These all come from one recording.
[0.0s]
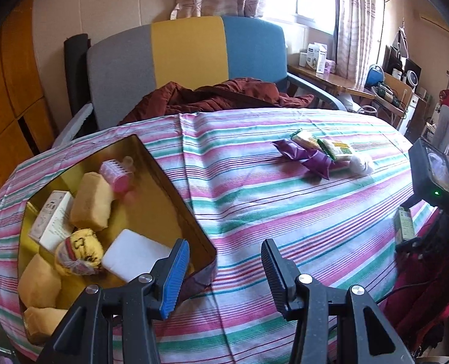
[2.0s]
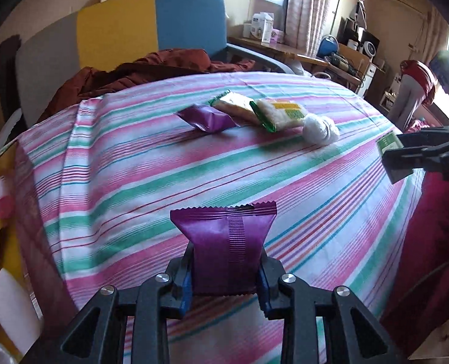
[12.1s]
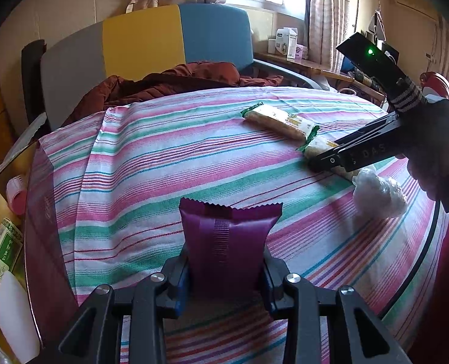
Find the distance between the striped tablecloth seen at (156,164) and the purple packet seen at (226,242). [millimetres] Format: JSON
{"estimate_mm": 135}
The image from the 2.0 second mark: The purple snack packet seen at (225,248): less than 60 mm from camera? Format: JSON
{"estimate": false}
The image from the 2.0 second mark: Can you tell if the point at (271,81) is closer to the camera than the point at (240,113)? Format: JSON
{"estimate": false}
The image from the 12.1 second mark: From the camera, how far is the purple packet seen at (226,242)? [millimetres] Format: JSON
{"estimate_mm": 84}
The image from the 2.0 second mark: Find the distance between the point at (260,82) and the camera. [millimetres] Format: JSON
{"estimate_mm": 393}
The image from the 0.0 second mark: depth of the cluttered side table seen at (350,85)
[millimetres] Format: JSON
{"estimate_mm": 949}
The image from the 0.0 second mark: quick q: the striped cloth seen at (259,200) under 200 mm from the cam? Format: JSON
{"estimate": false}
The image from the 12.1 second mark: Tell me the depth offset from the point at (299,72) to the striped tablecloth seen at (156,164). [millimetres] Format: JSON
{"estimate_mm": -634}
